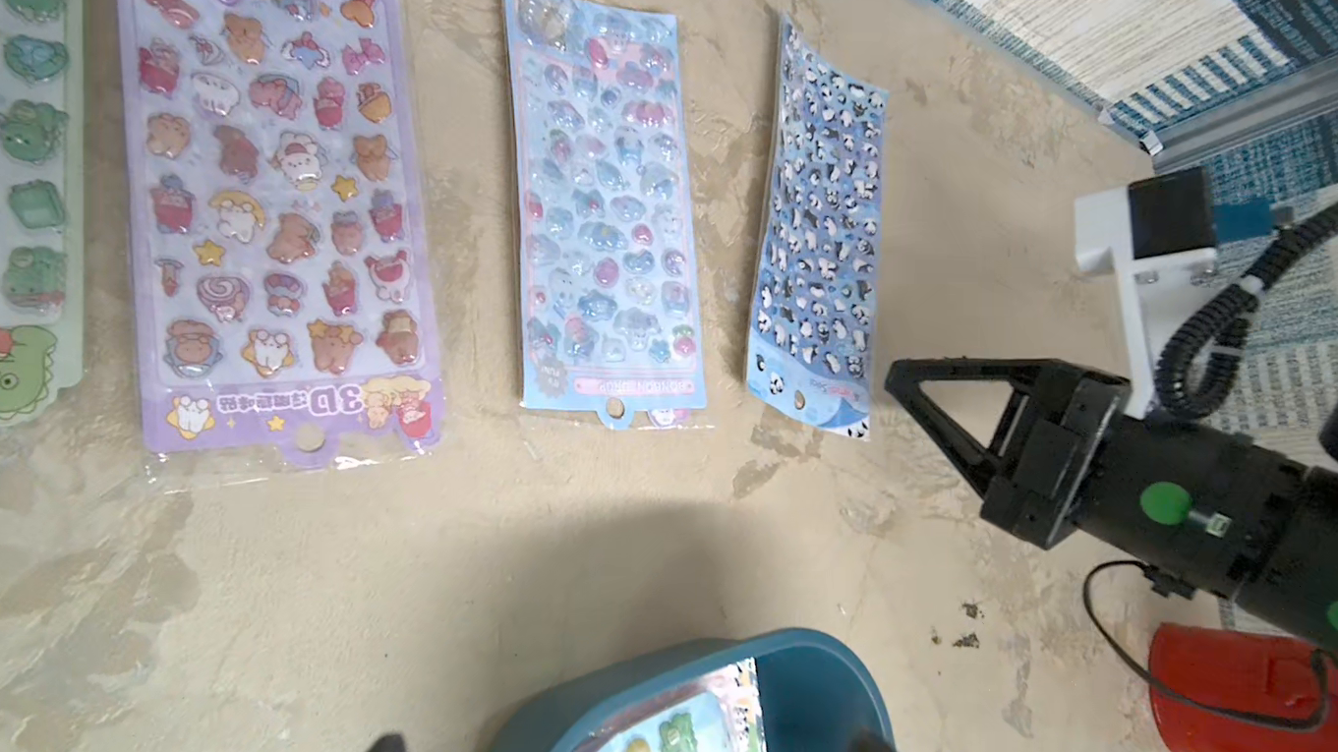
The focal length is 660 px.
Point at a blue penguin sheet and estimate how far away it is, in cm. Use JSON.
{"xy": [817, 272], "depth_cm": 36.7}
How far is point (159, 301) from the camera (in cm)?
21.1
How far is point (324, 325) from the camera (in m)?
0.237
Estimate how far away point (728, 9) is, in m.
0.371
